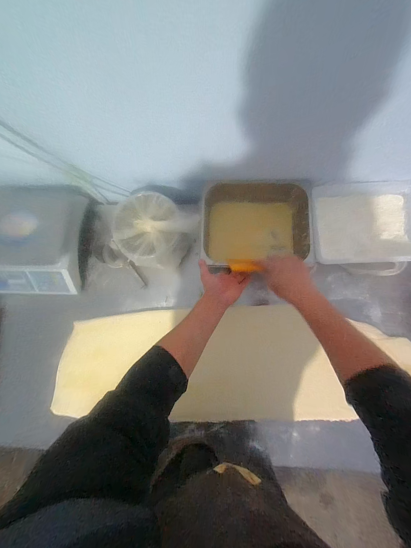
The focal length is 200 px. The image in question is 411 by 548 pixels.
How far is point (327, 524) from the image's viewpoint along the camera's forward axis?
1100mm

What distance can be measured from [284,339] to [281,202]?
441 mm

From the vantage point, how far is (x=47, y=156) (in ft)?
1.684

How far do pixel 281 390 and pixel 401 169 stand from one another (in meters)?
1.031

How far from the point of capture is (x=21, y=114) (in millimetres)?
433

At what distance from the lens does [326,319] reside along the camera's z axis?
38.2cm

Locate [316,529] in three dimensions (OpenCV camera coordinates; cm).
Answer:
(60.4, 138.6, 108.4)

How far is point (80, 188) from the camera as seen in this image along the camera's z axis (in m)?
0.625

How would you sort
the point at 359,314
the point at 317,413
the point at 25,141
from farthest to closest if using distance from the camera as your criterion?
the point at 359,314 > the point at 317,413 > the point at 25,141

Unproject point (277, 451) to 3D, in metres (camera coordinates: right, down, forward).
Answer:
(0.206, 0.504, 0.569)

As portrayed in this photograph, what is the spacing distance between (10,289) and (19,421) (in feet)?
1.564

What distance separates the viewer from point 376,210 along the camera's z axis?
0.617 meters

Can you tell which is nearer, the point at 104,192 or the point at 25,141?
the point at 25,141

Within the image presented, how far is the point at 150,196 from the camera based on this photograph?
589 millimetres

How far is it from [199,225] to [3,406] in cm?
90.3

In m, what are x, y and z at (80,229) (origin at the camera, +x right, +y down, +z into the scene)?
(-0.408, -0.144, 0.650)

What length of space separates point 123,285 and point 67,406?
409 millimetres

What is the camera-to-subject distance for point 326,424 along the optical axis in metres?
0.569

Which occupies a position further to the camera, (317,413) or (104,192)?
(104,192)

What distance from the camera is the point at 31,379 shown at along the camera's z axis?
2.408ft

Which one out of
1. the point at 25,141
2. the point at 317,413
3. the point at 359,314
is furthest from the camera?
the point at 359,314

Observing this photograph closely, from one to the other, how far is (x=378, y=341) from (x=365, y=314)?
81 millimetres

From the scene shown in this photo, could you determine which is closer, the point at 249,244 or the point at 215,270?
the point at 215,270
